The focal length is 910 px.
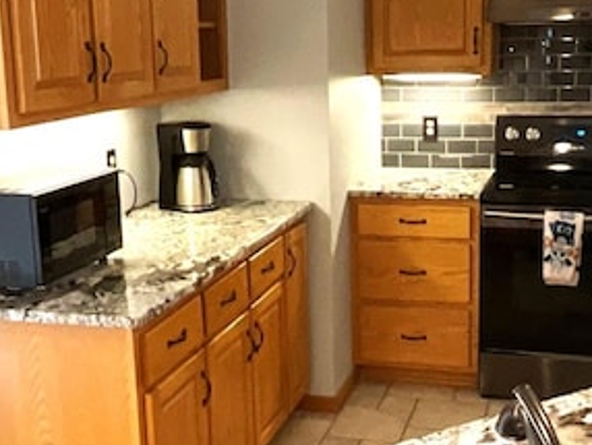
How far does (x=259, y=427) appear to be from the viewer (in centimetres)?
333

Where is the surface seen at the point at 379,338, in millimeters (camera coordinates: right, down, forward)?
(388, 533, 4168)

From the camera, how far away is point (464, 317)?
13.2 ft

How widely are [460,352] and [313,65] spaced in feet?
4.78

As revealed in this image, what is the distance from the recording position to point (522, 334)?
12.9 feet

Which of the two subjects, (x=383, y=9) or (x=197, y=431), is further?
(x=383, y=9)

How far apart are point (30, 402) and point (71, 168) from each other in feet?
3.08

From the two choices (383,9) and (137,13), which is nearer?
(137,13)

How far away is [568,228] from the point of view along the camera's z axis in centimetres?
372

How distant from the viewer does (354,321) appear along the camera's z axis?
4.19 meters

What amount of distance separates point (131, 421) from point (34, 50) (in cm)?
101

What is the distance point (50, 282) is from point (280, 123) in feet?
4.78

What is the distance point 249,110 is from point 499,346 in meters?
1.50

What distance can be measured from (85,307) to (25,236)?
0.26m

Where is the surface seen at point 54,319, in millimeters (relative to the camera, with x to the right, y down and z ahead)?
(-617, 250, 2375)

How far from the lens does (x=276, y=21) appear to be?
3.67 m

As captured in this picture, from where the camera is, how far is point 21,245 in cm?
249

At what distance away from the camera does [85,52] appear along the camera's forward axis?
8.84 ft

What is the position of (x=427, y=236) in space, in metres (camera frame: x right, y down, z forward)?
(0.58, 0.06, 3.99)

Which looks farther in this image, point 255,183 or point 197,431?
point 255,183

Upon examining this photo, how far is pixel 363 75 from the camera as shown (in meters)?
4.24
